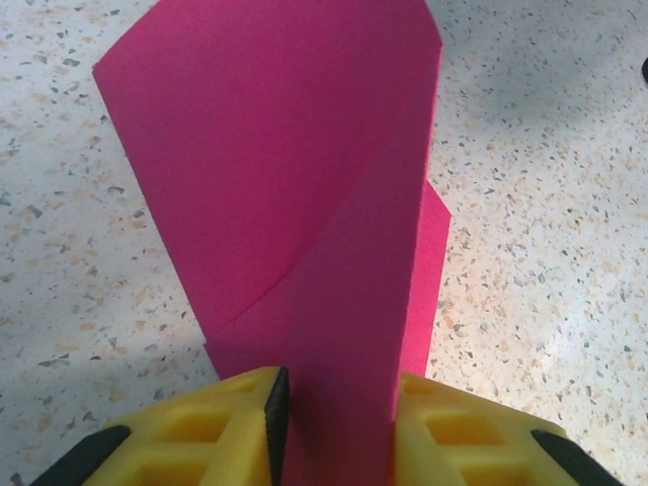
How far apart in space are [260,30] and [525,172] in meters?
0.12

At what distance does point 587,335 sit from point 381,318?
108mm

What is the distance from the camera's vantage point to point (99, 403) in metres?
0.10

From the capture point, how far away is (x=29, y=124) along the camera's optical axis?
121mm

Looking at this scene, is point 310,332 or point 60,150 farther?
point 60,150

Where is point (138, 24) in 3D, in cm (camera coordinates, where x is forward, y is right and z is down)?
(13.0, -6.2, -7.3)

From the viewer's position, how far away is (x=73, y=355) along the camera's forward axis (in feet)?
0.33

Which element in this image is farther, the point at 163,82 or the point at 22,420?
the point at 163,82

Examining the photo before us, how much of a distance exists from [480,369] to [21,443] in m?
0.13

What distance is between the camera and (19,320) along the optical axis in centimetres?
10.1

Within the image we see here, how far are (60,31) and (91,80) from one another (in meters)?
0.02

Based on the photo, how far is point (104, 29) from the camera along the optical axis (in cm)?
14.1

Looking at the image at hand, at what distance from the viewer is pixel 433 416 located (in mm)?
69

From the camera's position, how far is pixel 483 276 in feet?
0.46

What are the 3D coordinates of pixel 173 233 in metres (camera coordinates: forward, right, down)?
(0.118, -0.045, -0.003)

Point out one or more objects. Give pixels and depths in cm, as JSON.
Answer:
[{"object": "paper", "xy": [273, 152], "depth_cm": 11.1}]

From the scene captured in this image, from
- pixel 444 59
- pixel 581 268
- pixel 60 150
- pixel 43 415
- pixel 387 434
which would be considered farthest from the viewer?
pixel 444 59

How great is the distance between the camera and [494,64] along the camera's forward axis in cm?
18.7
